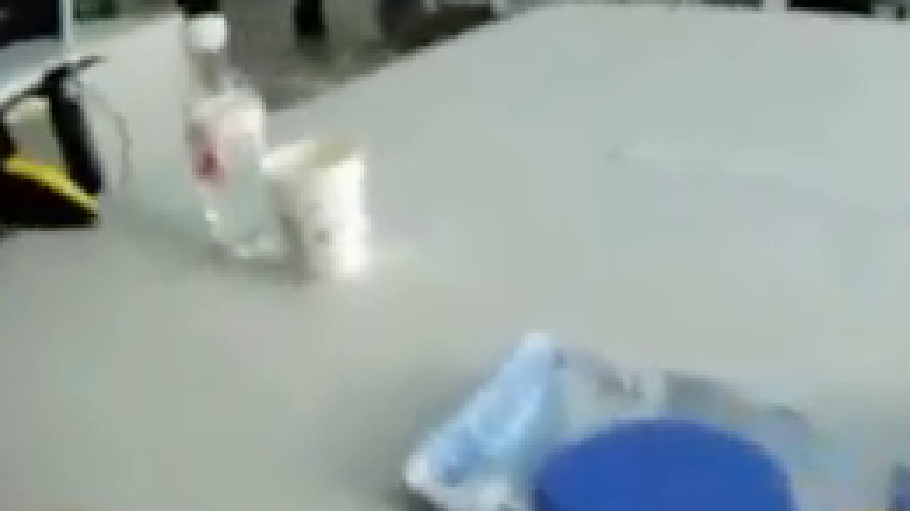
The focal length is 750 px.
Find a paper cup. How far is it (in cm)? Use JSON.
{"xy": [316, 176], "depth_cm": 46.6}
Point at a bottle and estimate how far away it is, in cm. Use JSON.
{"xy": [222, 99], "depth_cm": 50.7}
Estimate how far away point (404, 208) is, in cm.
58.7
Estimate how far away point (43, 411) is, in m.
0.40
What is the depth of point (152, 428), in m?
0.37
